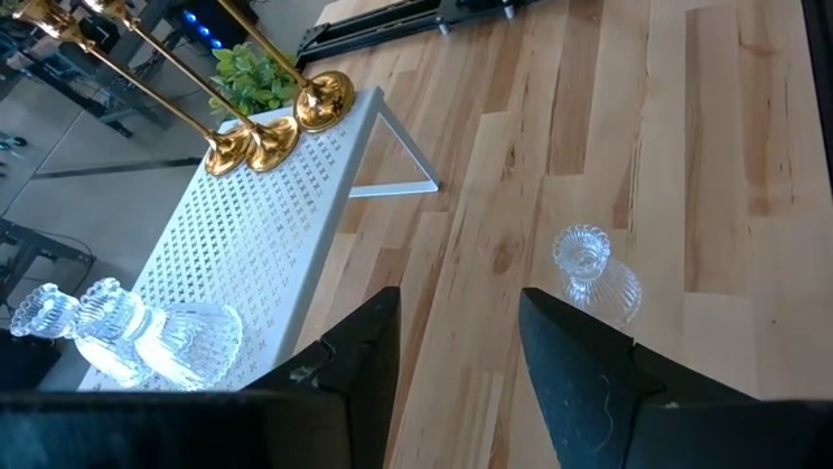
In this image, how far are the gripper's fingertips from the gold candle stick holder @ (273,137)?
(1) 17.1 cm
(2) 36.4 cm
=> (2)
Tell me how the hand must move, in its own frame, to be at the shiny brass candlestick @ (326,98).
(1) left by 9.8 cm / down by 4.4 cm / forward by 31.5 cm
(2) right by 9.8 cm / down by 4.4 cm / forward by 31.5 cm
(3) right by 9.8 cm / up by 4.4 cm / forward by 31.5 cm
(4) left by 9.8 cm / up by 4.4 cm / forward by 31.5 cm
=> (4)
